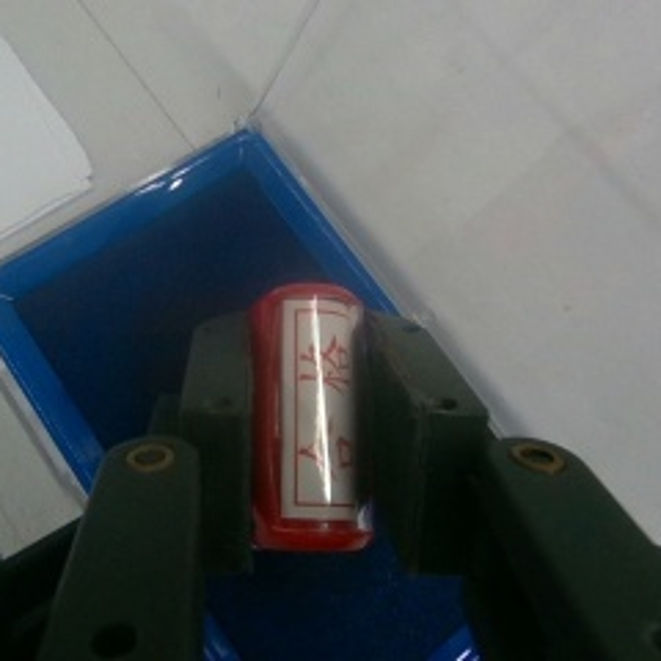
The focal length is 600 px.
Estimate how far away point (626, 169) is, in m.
0.18
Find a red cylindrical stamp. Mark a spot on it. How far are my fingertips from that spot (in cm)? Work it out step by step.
Where the fingertips would meet: at (299, 364), depth ≈ 11.2 cm
Red cylindrical stamp: at (312, 516), depth ≈ 8.2 cm
Ahead = object depth − fingertip depth = 8.2 − 11.2 = -3.0 cm
Right of the fingertips ≈ -0.1 cm
Down from the fingertips ≈ 1.9 cm
Distance = √(ahead² + right² + down²) = √((-3.0)² + (-0.1)² + 1.9²) = 3.6 cm
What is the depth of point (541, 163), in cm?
18.0
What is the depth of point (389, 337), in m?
0.09
